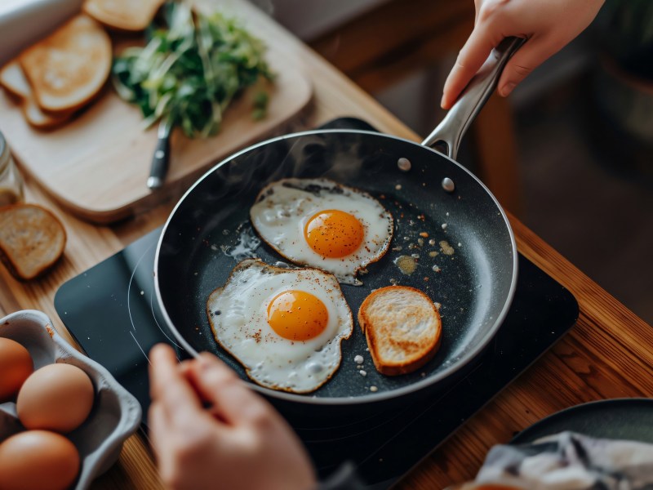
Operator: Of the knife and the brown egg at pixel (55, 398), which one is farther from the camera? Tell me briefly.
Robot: The knife is deeper.
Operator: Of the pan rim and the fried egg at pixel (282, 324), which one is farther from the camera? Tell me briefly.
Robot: The fried egg is deeper.
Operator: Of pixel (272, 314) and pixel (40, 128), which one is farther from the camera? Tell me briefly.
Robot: Pixel (40, 128) is deeper.
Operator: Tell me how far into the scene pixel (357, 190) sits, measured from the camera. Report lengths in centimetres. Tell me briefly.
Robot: Roughly 84.5 centimeters.
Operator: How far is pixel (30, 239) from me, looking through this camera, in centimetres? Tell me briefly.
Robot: 80.0 centimeters.
